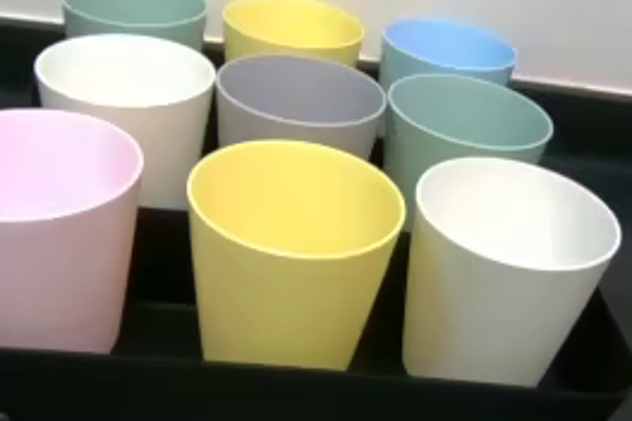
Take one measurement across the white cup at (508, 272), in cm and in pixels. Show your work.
Physical size ≈ 6.5 cm
Opposite edges: (411, 264), (599, 280)
Size in the image = sqrt((599 - 411)^2 + (280 - 264)^2) = 189 px
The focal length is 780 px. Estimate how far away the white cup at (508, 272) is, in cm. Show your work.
Distance from the camera = focal length * physical size / size in the image = 780 * 6.5 / 189 = 26.8 cm
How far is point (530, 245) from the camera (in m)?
0.31
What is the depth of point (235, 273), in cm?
24.7
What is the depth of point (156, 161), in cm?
32.8
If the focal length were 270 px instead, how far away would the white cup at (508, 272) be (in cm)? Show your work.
Distance from the camera = focal length * physical size / size in the image = 270 * 6.5 / 189 = 9.3 cm
